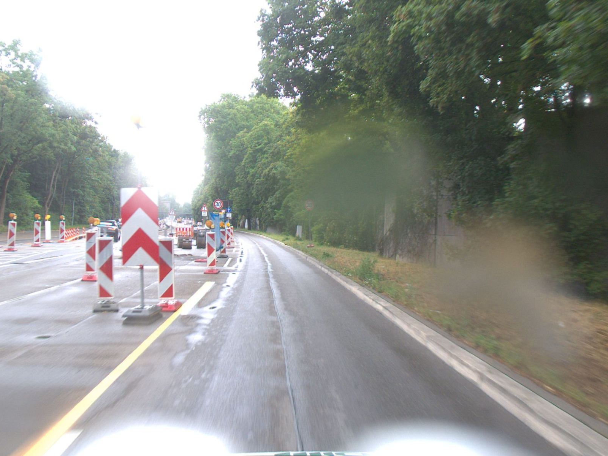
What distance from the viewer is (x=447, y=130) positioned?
18.7 meters

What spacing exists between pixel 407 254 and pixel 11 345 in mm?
19948

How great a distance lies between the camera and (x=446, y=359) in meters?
7.44

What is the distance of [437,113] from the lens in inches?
741

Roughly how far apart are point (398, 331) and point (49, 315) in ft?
18.6

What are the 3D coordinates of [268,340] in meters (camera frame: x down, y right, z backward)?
(1.45, -0.48, -8.33)

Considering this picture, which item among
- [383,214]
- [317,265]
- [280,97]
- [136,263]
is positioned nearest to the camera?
[136,263]

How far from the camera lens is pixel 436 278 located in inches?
610

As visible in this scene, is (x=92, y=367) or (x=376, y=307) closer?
(x=92, y=367)

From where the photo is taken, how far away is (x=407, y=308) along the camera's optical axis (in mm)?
10899

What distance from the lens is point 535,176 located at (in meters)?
13.5

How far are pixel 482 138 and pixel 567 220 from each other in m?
4.54

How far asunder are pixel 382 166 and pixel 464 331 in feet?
128

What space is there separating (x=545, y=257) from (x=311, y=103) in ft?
56.0

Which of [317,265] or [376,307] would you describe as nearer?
[376,307]

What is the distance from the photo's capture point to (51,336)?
8.43 metres

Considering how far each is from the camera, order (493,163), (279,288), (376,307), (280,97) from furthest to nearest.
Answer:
(280,97) > (493,163) > (279,288) > (376,307)

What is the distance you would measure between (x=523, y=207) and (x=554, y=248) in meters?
1.19

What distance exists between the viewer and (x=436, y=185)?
20.4 m

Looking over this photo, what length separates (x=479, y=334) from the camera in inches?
306

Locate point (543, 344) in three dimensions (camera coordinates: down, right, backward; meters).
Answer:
(1.31, 2.83, -7.33)

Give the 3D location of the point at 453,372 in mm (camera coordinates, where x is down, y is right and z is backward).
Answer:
(1531, 1657, -6864)

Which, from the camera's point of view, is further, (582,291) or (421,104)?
(421,104)
